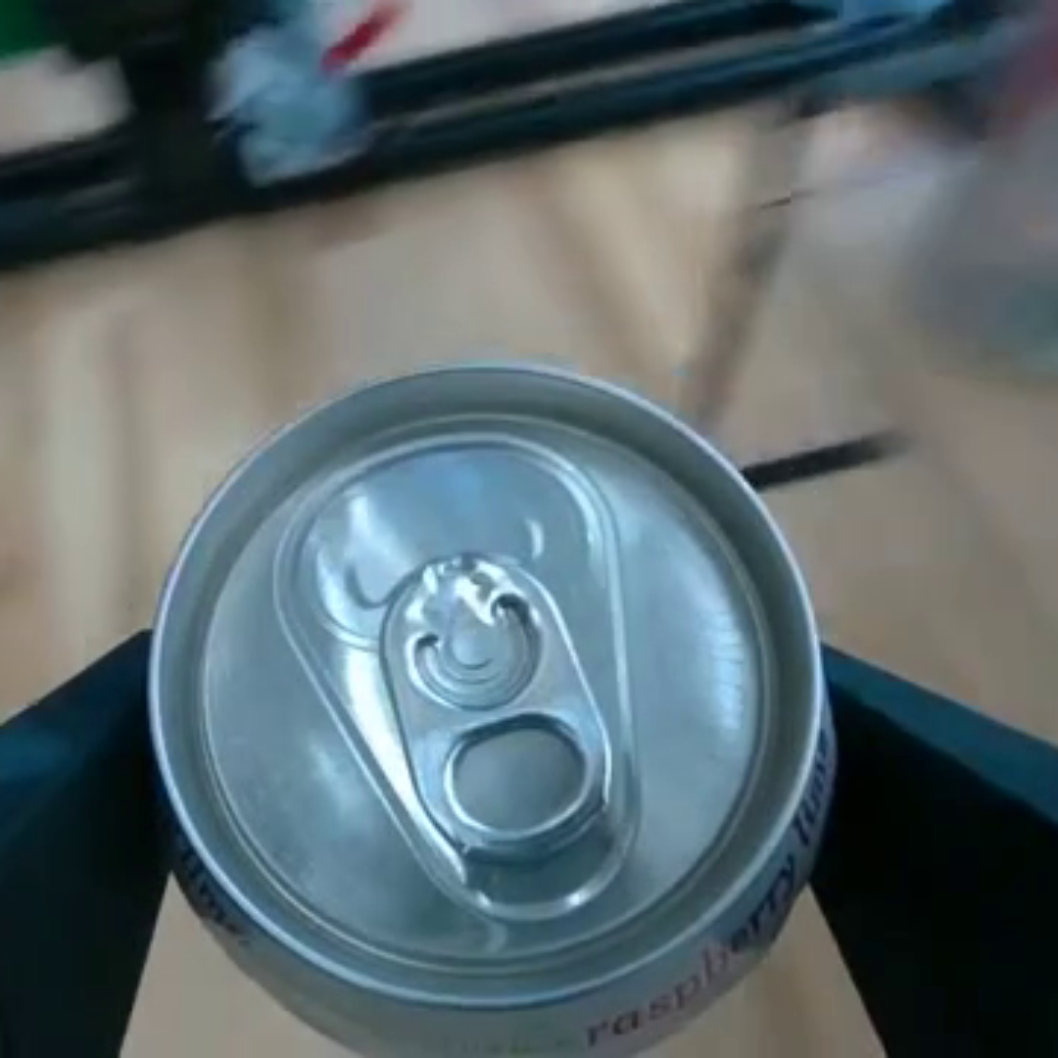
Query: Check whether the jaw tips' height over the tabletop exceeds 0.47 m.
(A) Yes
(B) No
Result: B
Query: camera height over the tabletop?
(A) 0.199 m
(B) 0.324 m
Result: B
